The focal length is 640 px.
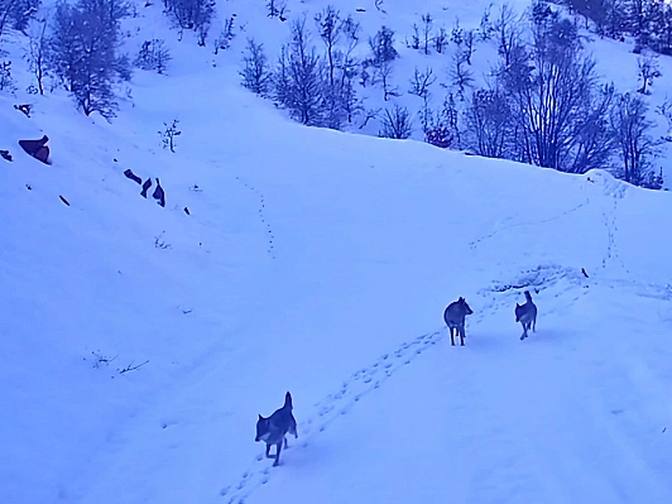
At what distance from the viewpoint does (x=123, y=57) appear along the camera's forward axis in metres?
40.5

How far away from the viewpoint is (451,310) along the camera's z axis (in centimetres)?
838

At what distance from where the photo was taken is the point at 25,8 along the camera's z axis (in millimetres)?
43797

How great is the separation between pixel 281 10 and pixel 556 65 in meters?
37.4

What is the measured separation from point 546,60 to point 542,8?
119ft

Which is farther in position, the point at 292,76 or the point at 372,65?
the point at 372,65

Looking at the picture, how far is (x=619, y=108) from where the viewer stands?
39.3 meters

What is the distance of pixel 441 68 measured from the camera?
5523 cm

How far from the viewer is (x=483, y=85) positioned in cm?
5253

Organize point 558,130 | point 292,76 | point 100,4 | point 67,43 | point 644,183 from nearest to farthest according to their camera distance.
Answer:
point 67,43
point 558,130
point 644,183
point 292,76
point 100,4

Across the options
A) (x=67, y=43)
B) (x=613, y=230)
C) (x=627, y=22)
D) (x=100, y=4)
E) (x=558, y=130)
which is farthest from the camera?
(x=627, y=22)

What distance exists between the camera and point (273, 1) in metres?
62.5

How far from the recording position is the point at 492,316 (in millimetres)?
10035

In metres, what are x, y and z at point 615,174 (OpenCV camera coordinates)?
(16.15, -4.45, 37.11)

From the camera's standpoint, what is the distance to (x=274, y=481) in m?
5.81

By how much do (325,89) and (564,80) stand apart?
2149cm

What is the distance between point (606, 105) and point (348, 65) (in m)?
24.7

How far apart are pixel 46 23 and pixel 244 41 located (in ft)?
56.9

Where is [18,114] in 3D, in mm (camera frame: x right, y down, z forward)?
(-7124, -3086, 14142)

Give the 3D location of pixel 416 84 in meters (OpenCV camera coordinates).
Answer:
(6.57, -13.78, 52.39)

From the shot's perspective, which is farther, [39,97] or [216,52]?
[216,52]

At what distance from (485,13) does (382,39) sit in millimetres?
14665
